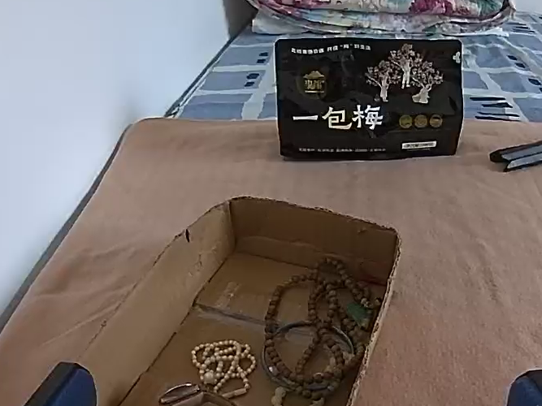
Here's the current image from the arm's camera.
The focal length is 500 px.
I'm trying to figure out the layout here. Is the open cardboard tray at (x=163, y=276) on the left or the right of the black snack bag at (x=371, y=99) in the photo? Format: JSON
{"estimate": "left"}

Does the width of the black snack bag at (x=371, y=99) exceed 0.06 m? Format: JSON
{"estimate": true}

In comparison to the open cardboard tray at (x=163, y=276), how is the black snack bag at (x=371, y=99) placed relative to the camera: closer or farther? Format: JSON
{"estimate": "farther"}

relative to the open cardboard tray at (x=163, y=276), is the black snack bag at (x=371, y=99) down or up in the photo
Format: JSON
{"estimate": "up"}

